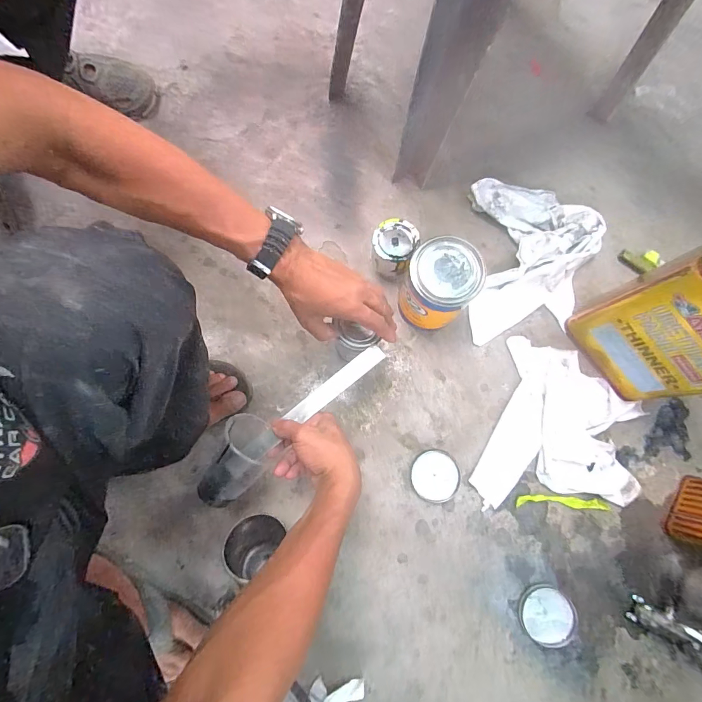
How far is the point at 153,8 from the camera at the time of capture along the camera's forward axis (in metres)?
0.742

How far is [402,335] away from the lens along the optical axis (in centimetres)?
62.9

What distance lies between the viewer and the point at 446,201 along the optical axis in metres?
0.677

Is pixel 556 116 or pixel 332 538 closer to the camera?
pixel 332 538

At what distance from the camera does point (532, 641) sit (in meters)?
0.532

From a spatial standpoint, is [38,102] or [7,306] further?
[38,102]

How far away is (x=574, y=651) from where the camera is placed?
20.99 inches

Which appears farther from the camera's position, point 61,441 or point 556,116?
point 556,116

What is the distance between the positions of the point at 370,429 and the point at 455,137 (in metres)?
0.554

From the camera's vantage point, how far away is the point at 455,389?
610 mm

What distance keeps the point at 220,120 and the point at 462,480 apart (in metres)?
0.770

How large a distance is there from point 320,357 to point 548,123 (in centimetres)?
64.0

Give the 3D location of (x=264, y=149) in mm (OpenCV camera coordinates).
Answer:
(-162, -377, 701)

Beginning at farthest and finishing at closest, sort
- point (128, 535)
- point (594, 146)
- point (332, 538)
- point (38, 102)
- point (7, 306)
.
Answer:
1. point (594, 146)
2. point (128, 535)
3. point (332, 538)
4. point (38, 102)
5. point (7, 306)

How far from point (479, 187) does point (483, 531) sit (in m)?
0.563

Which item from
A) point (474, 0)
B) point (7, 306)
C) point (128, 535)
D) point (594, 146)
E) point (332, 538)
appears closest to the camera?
point (7, 306)

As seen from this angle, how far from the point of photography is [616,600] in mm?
544

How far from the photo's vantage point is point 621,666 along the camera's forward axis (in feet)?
1.732

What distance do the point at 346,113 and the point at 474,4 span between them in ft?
1.075

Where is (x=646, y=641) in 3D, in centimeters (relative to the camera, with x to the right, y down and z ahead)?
(41.8, 41.1, 52.9)

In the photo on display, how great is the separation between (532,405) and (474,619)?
1.070 ft

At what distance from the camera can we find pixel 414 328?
0.634 metres

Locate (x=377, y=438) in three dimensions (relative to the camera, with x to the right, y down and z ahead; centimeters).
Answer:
(4.2, 13.8, 59.4)
